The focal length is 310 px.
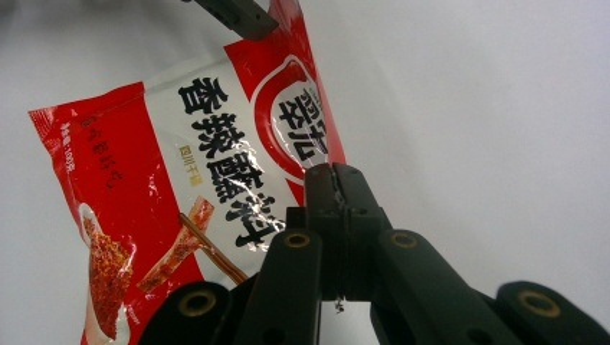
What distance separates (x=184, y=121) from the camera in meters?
0.185

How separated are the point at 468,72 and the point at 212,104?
16.1cm

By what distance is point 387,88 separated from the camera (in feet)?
0.641

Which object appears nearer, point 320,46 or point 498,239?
point 498,239

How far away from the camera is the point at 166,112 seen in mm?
186

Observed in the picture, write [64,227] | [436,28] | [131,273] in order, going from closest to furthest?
[131,273]
[64,227]
[436,28]

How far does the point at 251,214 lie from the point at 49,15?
9.09 inches

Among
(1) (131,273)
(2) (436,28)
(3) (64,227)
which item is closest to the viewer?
(1) (131,273)

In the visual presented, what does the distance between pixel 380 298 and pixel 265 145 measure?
0.406ft

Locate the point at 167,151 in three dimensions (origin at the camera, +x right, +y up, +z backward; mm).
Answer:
(-77, 12, -177)

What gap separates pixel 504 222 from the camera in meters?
0.163

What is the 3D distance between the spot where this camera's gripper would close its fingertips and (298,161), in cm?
6.8

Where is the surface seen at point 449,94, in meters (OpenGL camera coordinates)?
(0.089, 0.048, -0.190)

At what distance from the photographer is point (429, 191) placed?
0.563 feet

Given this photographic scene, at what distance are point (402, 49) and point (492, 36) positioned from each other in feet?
0.194

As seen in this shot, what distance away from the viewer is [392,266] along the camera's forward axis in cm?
6.5

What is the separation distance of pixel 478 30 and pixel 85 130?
0.254m

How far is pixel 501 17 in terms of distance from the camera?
206 millimetres

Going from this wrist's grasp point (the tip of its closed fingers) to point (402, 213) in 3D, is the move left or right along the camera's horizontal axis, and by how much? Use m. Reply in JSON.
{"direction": "right", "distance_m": 0.044}

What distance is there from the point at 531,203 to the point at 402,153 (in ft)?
0.236

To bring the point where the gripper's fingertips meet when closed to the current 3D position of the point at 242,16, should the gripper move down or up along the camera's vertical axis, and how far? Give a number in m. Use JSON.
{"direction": "up", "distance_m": 0.084}

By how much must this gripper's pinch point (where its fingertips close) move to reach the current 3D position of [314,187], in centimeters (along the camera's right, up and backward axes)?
(-0.6, 0.2, 1.3)

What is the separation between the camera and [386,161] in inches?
7.07

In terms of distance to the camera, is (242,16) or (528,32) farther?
(528,32)

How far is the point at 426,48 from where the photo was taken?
0.665ft

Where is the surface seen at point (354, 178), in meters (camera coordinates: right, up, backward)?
(0.017, -0.002, -0.108)
